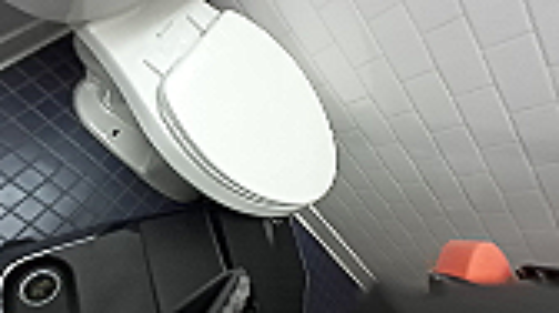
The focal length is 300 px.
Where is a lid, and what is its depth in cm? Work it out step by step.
Pixel: (251, 108)
Opposite edges: (190, 53), (324, 188)
Span in pixels = sqrt((324 - 190)^2 + (188 - 53)^2) = 190 px
True span: about 40.9 cm
Distance from the camera = focal length * true span / span in pixels = 300 * 40.9 / 190 = 64.6 cm
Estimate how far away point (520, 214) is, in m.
0.774
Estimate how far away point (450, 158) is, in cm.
75.4
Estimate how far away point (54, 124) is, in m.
0.821
